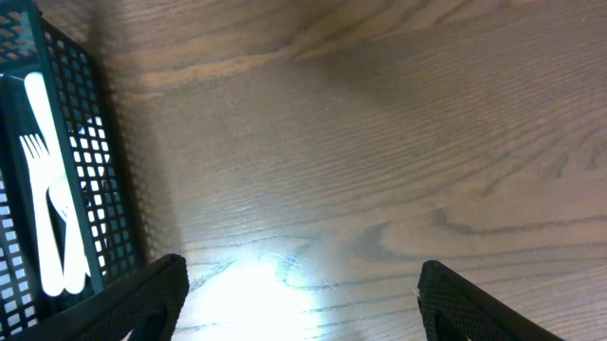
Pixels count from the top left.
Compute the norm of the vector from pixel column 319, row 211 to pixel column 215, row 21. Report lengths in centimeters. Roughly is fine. 22 cm
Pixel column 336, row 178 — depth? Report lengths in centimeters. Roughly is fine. 31 cm
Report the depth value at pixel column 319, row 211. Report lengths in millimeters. 309 mm
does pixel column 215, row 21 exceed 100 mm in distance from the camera Yes
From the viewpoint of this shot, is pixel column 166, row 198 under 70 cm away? Yes
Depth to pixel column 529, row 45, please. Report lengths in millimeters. 304 mm
